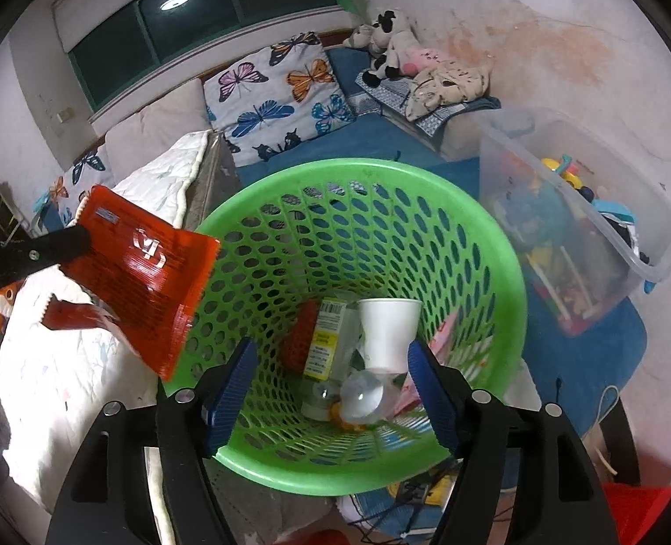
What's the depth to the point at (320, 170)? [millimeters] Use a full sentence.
In this image, the depth of the point at (320, 170) is roughly 252 millimeters.
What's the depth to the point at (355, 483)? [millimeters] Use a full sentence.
In this image, the depth of the point at (355, 483) is roughly 102 millimeters.
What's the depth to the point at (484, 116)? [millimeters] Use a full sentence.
In this image, the depth of the point at (484, 116) is roughly 410 millimeters.
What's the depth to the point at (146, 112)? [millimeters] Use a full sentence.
In this image, the depth of the point at (146, 112) is roughly 831 millimeters.
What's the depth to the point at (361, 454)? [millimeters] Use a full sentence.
In this image, the depth of the point at (361, 454) is roughly 142 millimeters.
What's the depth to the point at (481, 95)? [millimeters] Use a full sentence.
In this image, the depth of the point at (481, 95) is roughly 609 millimeters.
